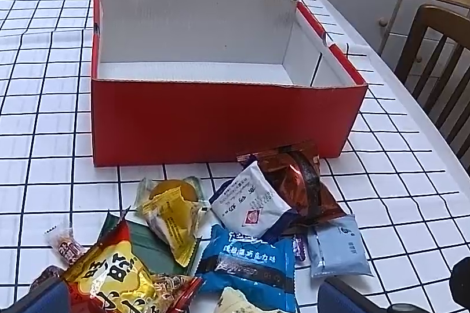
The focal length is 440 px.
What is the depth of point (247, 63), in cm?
61.5
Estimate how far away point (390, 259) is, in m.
0.40
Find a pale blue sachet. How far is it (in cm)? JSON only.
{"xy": [335, 251], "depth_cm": 37.5}
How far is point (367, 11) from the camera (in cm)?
103.0
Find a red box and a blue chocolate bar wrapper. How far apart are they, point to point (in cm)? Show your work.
Red box: pixel (222, 124), depth ≈ 41.8 cm
Blue chocolate bar wrapper: pixel (248, 266), depth ≈ 34.3 cm
Difference in the image plane ≈ 12.4 cm
Depth difference = 41.8 - 34.3 = 7.5 cm
Total distance = sqrt(difference in the image plane^2 + depth difference^2) = sqrt(12.4^2 + 7.5^2) = 14.5 cm
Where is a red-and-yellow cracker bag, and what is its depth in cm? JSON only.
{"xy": [127, 295], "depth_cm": 27.9}
